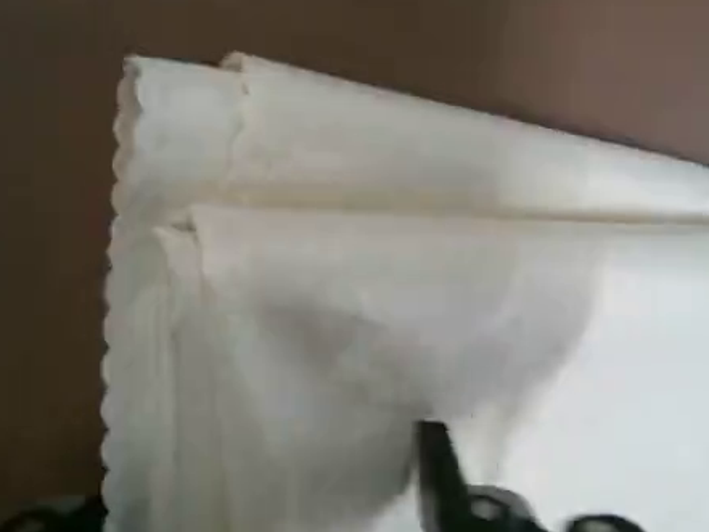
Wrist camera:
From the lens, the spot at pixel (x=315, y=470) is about 13.7 cm away.
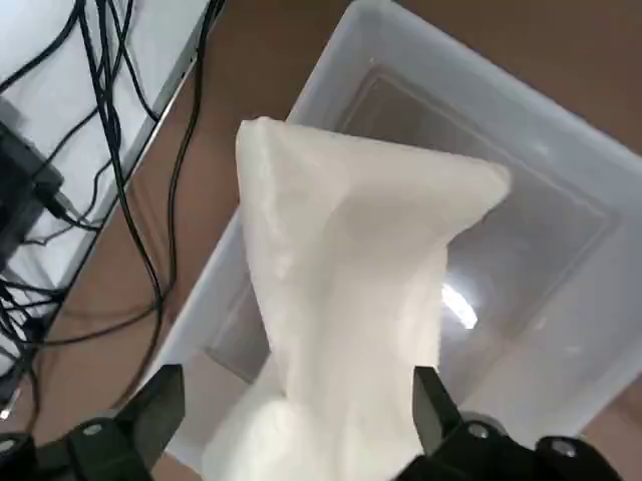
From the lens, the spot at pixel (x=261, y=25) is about 30.3 cm away.
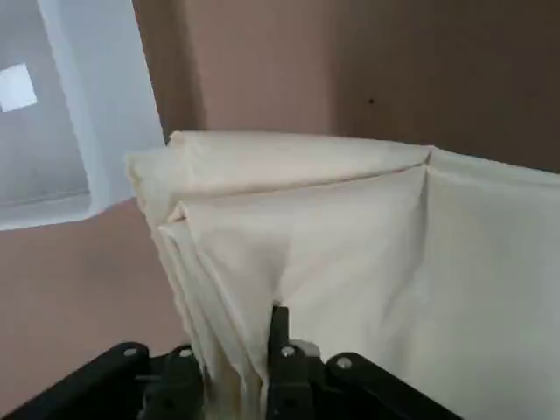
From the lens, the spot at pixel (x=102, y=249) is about 34.0 cm away.
